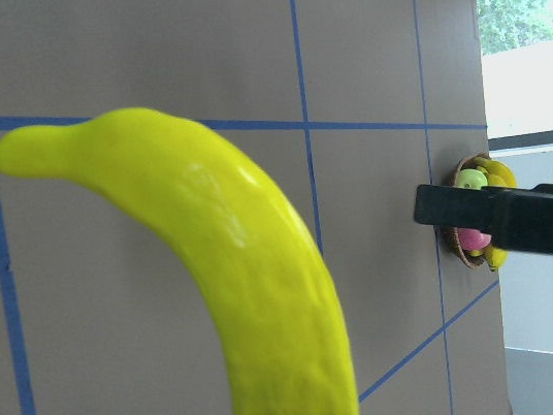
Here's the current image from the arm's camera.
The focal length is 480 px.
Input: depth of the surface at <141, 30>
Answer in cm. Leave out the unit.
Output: 42.7
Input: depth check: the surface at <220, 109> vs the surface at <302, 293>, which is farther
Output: surface at <220, 109>
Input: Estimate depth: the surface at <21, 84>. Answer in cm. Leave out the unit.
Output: 34.5
